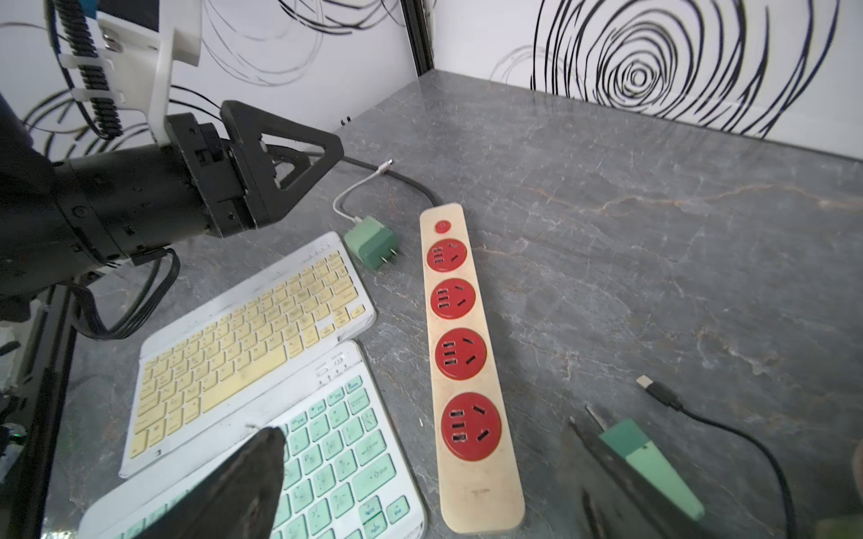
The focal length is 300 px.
(1) how far in front of the tool tip is the cream power strip at (460,355), along the approach
[A] 0.16 metres
[B] 0.10 metres
Solution: B
(2) How should I move, left or right, to get my gripper in line with the cream power strip at (460,355)?
[A] left
[B] right
Solution: B
